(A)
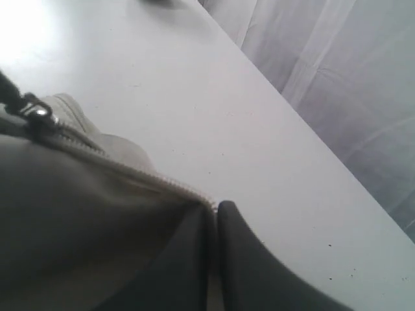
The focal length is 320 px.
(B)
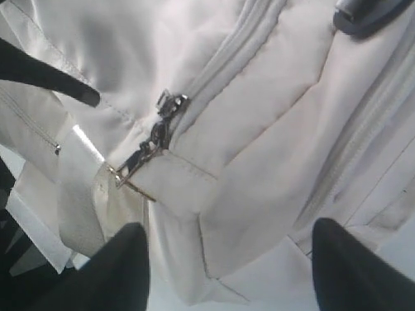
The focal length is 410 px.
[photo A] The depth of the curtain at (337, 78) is twenty-five inches.
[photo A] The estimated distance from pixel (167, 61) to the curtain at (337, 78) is thirteen inches.
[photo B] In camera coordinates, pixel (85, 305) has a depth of three inches.
